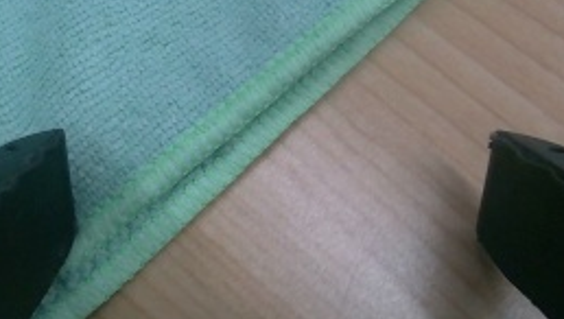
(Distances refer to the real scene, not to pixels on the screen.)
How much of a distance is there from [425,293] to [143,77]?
7.1 centimetres

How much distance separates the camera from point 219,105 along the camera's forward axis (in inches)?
3.89

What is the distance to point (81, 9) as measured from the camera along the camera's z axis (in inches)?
3.69

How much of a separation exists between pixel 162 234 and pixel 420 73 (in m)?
0.071

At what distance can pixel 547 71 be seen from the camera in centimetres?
12.0

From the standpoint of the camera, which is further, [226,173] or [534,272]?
[226,173]

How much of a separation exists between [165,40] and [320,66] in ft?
0.124

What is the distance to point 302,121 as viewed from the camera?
0.110 m

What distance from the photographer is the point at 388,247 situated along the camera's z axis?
0.102 m

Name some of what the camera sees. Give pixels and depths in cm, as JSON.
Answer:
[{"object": "towel", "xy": [99, 5], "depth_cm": 9.4}, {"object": "layered lime hem", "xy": [339, 29], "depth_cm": 11.0}]

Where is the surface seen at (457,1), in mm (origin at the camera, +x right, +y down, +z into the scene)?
(46, -41, 126)

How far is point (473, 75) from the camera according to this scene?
0.388ft

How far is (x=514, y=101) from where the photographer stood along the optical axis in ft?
0.383

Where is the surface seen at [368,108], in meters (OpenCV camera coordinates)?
(0.020, -0.012, 0.113)

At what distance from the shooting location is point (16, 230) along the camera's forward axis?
0.213 ft

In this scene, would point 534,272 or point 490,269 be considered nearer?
point 534,272
